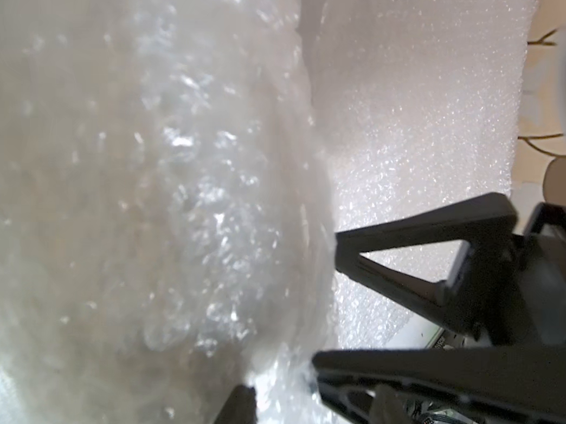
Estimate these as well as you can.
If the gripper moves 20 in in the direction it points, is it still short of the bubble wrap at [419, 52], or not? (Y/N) N
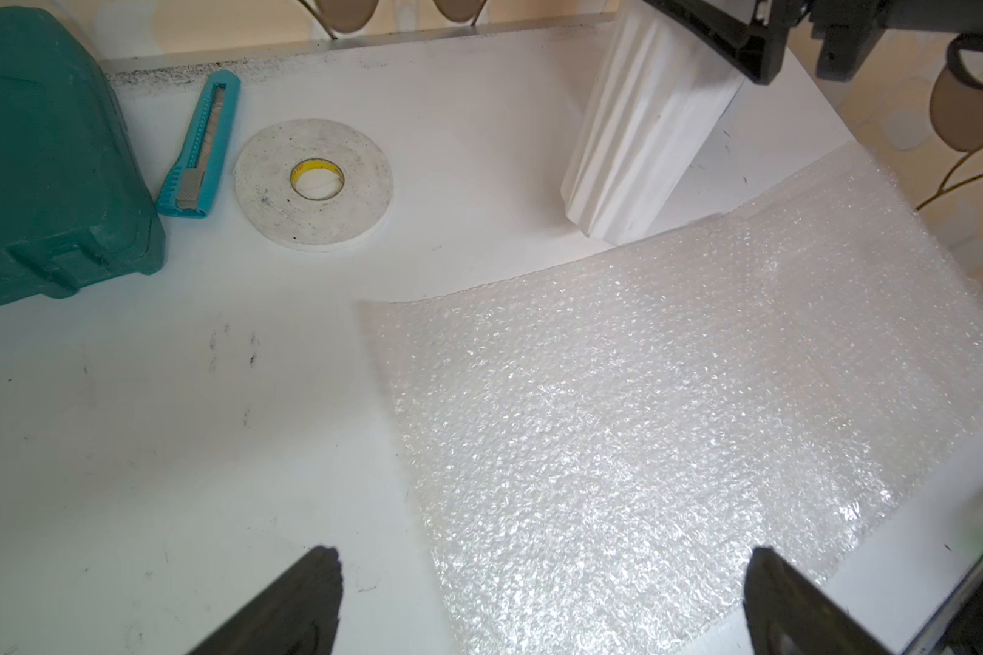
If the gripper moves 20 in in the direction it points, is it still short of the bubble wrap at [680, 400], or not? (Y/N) N
